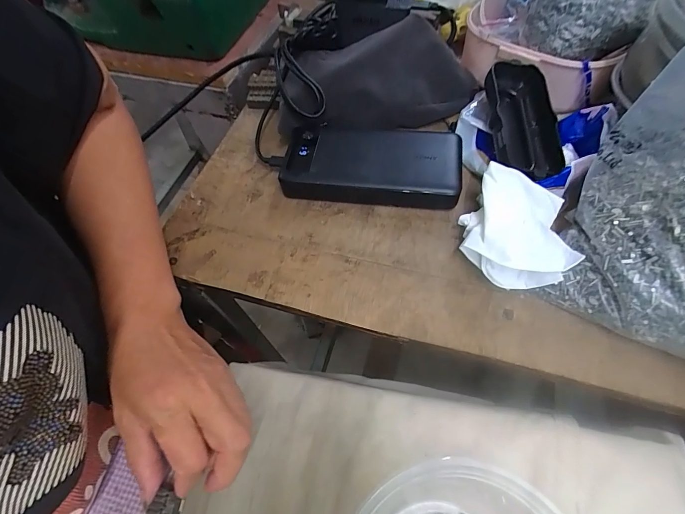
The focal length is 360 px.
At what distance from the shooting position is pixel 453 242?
0.290 meters

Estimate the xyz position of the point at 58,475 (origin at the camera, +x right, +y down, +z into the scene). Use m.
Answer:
(-0.159, 0.123, 0.199)

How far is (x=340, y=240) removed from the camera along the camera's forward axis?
0.979 ft

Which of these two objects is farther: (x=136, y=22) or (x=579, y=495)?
(x=136, y=22)

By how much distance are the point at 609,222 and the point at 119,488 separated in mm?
375

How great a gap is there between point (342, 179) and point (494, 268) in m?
0.140

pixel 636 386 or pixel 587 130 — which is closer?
pixel 636 386

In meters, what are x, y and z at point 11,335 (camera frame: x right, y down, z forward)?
(-0.151, 0.036, 0.162)

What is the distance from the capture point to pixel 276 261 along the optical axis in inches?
11.51

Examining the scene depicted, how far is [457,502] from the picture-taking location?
227 millimetres

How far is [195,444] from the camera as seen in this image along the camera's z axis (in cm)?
21.0

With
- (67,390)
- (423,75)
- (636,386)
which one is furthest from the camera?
(423,75)

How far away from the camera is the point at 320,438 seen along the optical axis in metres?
0.251

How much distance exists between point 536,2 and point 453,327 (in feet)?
0.964

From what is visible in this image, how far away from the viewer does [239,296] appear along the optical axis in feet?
0.937

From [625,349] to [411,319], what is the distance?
0.144 metres

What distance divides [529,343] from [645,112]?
0.161m

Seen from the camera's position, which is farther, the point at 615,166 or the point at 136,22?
the point at 136,22

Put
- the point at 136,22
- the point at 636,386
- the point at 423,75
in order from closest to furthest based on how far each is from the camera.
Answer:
the point at 636,386
the point at 423,75
the point at 136,22

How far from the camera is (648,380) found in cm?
22.9

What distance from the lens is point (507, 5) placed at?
37.4 centimetres

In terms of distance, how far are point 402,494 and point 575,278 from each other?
18.5 cm

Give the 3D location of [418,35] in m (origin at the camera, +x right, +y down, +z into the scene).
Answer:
(0.072, -0.210, 0.336)
